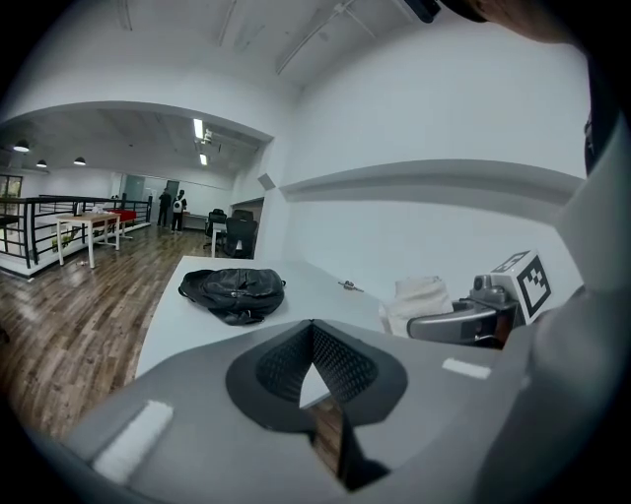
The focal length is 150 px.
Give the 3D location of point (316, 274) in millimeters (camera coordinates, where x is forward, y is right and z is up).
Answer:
(1073, 33, -176)

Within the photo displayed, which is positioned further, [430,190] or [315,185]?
[315,185]

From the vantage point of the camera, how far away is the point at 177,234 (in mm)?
4072

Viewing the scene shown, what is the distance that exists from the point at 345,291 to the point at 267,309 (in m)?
0.517

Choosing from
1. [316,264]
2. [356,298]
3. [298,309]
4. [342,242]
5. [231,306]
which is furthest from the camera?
[316,264]

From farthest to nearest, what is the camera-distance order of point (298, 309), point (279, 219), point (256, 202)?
point (256, 202) → point (279, 219) → point (298, 309)

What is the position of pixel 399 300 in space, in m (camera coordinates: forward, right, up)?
(0.166, 0.109, -0.064)

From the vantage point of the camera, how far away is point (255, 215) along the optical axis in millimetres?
2982

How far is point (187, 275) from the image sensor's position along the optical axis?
1.418 ft

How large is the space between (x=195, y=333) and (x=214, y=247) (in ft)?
9.042

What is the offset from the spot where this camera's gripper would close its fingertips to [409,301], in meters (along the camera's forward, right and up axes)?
(0.048, 0.111, -0.010)

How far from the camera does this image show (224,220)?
384.2 centimetres

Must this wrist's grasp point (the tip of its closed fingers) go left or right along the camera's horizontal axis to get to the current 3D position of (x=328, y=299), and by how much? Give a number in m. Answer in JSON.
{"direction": "right", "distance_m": 0.072}

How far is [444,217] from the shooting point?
1.860ft

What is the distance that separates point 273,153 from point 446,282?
2000 mm

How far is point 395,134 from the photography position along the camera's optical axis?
60.4cm

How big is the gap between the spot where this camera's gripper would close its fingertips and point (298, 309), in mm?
493

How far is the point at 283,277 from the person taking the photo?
2.885 feet

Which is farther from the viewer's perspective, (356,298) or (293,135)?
(293,135)

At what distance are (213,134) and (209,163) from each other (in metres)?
2.743

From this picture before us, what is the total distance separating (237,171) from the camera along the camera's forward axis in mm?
5067

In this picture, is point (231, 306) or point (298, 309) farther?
point (298, 309)

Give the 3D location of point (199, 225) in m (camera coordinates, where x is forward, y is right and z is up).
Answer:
(4.977, -4.405, 0.948)

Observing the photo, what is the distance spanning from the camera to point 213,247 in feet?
8.377

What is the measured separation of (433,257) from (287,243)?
1.419 metres

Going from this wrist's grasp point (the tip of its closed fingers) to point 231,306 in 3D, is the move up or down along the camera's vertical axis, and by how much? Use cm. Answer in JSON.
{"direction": "down", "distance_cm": 11.0}

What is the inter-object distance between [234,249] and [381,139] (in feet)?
7.873
